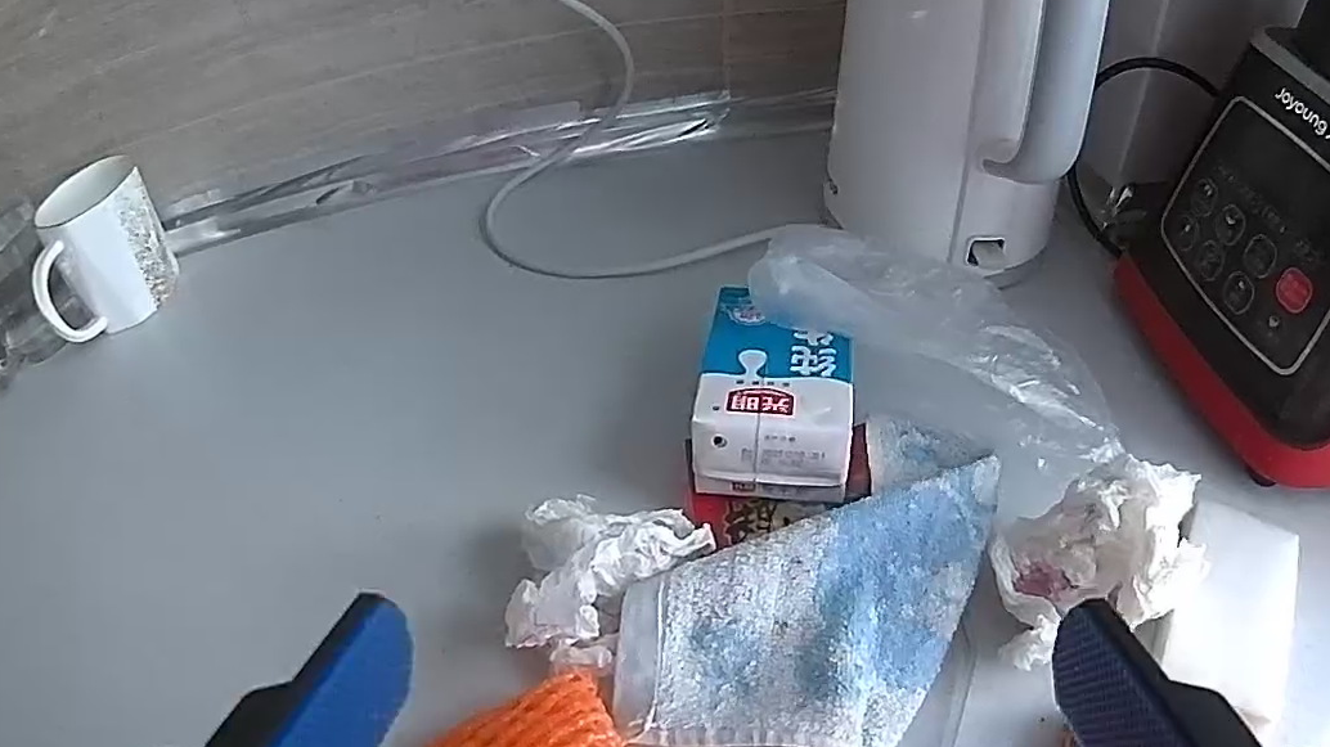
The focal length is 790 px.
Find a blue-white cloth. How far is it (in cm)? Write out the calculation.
Location: (810, 628)
Opposite edges: (673, 570), (963, 612)
Apparent span = sqrt((963 - 673)^2 + (612 - 570)^2) = 293 px
Actual span: about 10.9 cm
Depth = focal length * actual span / apparent span = 790 * 10.9 / 293 = 29.4 cm
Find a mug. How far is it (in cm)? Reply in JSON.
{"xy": [103, 248], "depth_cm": 39.1}
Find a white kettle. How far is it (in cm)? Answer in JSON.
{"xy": [965, 49], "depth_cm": 34.7}
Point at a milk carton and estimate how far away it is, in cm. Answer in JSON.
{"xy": [772, 396], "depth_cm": 31.8}
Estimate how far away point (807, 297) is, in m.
0.345
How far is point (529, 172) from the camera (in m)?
0.538
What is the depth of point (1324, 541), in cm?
31.9
